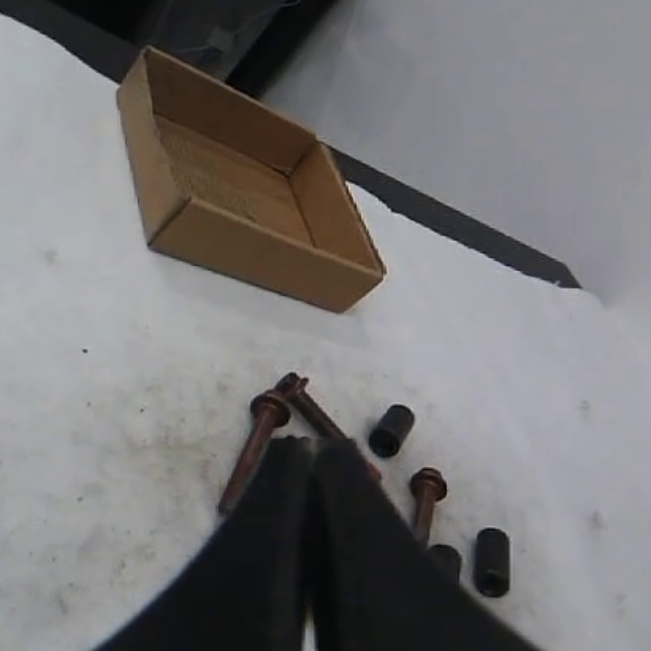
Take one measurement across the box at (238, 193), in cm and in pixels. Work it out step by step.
Real span ≈ 18.4 cm
Endpoints: (124, 132), (385, 272)
Apparent span = sqrt((385 - 124)^2 + (272 - 132)^2) = 296 px
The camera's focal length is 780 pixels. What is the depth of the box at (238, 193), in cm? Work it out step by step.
Distance = focal length * real span / apparent span = 780 * 18.4 / 296 = 48.5 cm
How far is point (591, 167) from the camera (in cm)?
92.1
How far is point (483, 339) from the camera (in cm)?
63.6
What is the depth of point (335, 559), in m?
0.084
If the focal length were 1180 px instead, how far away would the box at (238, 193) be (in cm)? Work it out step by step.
Distance = focal length * real span / apparent span = 1180 * 18.4 / 296 = 73.4 cm
